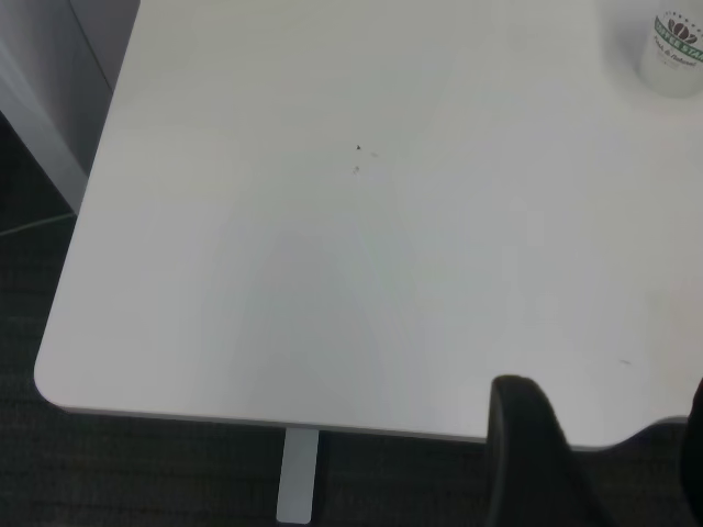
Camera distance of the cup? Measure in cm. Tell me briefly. About 54.7 cm from the camera.
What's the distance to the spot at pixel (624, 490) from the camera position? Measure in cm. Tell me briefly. Looks like 120.2 cm.
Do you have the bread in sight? No.
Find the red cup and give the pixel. This photo doesn't show any red cup.
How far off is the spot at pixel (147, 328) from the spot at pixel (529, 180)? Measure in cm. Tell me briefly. Just about 31.9 cm.
